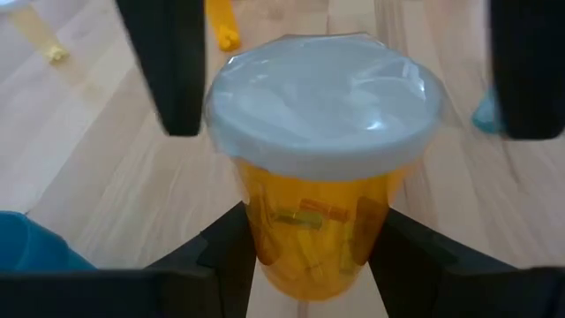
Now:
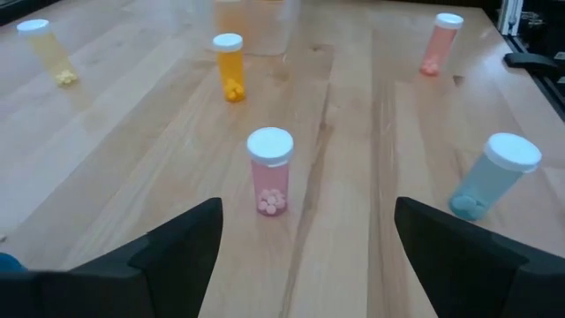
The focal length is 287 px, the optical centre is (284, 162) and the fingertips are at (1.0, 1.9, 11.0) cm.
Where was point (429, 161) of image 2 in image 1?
[447, 77]
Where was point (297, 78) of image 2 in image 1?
[293, 14]
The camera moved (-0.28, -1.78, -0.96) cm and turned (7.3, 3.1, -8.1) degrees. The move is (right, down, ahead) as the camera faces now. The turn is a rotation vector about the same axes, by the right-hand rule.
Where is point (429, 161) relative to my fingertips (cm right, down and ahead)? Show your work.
In image 1: (447, 77)
Lens distortion: small
With the camera's turn undone = (447, 77) rotated by (-7.3, -3.1, 8.1) degrees = (431, 139)
Shift in y = 139 - 161 = -22 px
Pixels from centre = 139 - 162 = -23 px
Depth = (focal length × move down - pixels from centre × move ahead) / shift = (287 × (-1.78) - (-23) × (-0.96)) / (-22) = (-510.86 - 22.08) / (-22) = -532.94 / (-22) = 24.2 cm
Right of the camera = (x - centre x) × depth / focal length = (429 - 284) × 24.2 / 287 = 12.2 cm
Down from the camera = (y - centre y) × depth / focal length = (161 - 162) × 24.2 / 287 = -0.1 cm
Offset = (right, down, depth) - fingertips = (12.2, -0.1, 24.2) - (1.0, 1.9, 11.0) = (11.2, -2.0, 13.2) cm
Between the fingers? no
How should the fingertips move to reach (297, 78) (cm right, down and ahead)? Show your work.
In image 1: (293, 14)
Lens distortion: small
With the camera's turn undone = (293, 14) rotated by (-7.3, -3.1, 8.1) degrees = (295, 59)
Shift in y = 59 - 78 = -19 px
Pixels from centre = 59 - 162 = -103 px
Depth = (focal length × move down - pixels from centre × move ahead) / shift = (287 × (-1.78) - (-103) × (-0.96)) / (-19) = (-510.86 - 98.88) / (-19) = -609.74 / (-19) = 32.1 cm
Right of the camera = (x - centre x) × depth / focal length = (297 - 284) × 32.1 / 287 = 1.5 cm
Down from the camera = (y - centre y) × depth / focal length = (78 - 162) × 32.1 / 287 = -9.4 cm
Offset = (right, down, depth) - fingertips = (1.5, -9.4, 32.1) - (1.0, 1.9, 11.0) = (0.5, -11.3, 21.1) cm
Between the fingers? no
